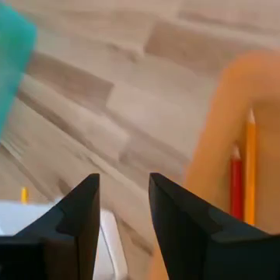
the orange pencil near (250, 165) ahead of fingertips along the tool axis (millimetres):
86
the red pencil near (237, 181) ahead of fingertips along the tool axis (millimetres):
86
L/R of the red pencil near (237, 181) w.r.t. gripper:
right
